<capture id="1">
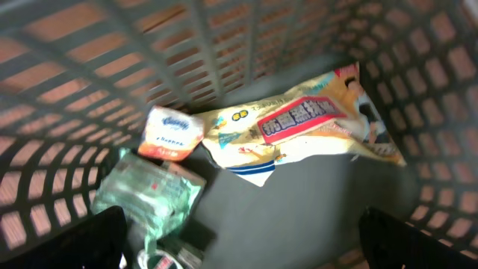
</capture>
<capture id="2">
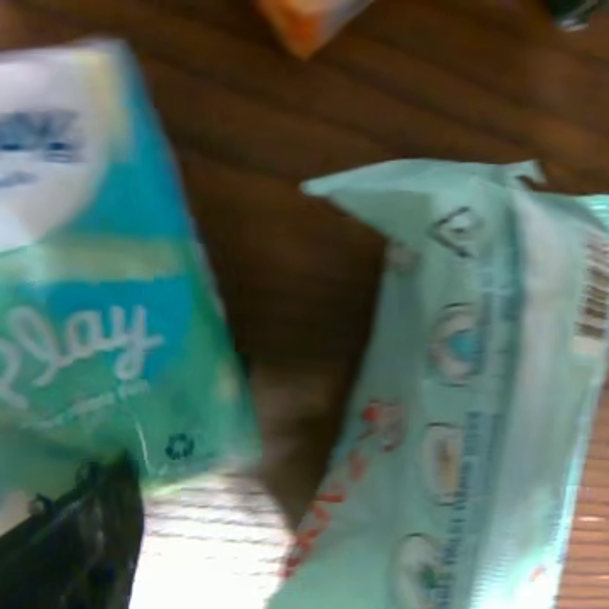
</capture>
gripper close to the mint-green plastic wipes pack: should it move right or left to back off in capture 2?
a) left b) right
a
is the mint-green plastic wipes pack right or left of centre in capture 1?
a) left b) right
a
